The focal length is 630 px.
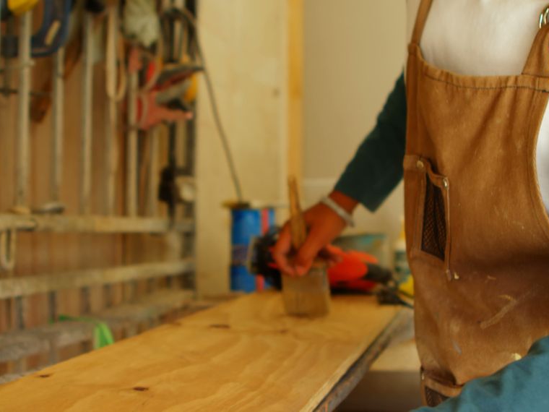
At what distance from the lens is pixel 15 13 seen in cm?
152

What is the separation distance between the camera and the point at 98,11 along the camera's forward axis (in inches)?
73.4

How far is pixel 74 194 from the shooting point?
79.9 inches

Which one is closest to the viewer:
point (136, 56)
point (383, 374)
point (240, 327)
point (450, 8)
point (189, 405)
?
point (189, 405)

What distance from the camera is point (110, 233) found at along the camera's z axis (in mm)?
2183

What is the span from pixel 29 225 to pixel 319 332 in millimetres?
756

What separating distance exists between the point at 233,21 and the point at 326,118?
75cm

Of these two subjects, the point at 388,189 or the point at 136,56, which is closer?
the point at 388,189

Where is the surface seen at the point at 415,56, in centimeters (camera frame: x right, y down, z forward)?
(25, -26, 109)

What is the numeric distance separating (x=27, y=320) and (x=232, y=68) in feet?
6.07

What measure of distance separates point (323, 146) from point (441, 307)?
2541mm

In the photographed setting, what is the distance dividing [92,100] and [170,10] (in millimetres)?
397

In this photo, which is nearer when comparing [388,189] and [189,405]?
[189,405]

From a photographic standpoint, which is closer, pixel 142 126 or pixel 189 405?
pixel 189 405

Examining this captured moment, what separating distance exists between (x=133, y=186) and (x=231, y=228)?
0.51 meters

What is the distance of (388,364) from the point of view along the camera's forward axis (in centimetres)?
165

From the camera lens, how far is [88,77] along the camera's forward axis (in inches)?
73.6

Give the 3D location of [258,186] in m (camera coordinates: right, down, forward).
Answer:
(-0.08, -0.11, 3.48)

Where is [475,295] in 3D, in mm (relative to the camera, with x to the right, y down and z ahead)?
(332, 148, 1031)

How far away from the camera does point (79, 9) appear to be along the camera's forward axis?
1.87 metres

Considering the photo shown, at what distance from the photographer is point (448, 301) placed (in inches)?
42.7

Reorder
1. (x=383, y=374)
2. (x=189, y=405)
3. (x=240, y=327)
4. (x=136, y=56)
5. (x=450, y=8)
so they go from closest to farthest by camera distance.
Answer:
(x=189, y=405) → (x=450, y=8) → (x=240, y=327) → (x=383, y=374) → (x=136, y=56)

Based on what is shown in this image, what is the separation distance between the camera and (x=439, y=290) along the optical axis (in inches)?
43.3
